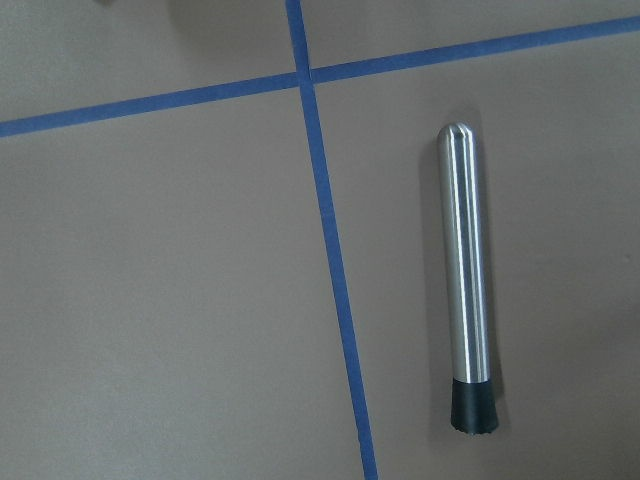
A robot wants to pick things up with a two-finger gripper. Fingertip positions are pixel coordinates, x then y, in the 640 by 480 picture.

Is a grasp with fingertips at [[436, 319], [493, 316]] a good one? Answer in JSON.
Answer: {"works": true}

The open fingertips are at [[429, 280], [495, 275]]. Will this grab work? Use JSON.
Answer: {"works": true}

